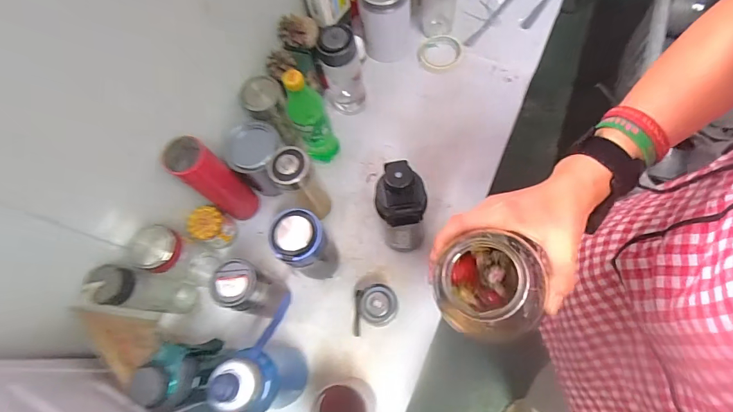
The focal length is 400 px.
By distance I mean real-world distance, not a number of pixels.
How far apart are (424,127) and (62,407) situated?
2.203 feet

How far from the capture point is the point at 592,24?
123.1cm

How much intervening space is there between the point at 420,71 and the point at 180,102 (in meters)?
0.51

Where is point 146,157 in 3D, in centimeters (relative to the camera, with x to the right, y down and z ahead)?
(-49.5, -11.0, 90.6)

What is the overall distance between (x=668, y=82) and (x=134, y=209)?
98.3cm

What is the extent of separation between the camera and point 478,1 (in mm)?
836

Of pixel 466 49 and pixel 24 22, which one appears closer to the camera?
pixel 24 22

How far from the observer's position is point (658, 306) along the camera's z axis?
38.6cm

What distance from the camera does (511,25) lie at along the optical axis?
2.689 ft

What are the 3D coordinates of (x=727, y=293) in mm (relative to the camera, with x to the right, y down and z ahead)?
(285, 69, 309)

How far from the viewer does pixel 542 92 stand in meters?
1.30

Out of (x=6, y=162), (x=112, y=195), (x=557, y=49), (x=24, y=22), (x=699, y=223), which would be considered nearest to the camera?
(x=699, y=223)

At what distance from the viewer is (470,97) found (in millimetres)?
795

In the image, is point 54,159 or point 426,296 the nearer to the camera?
point 426,296

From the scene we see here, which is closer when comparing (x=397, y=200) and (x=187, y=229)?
(x=397, y=200)

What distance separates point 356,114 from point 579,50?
2.947 feet

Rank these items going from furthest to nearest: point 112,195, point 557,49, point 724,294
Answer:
point 557,49 → point 112,195 → point 724,294

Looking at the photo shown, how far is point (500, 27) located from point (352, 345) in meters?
0.69

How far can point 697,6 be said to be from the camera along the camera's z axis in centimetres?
93.6

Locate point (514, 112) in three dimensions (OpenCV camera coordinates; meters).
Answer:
(0.292, -0.183, 0.773)

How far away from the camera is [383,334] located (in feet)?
2.25

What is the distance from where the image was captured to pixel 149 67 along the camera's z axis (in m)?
0.77

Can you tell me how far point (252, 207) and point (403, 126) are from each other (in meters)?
0.33
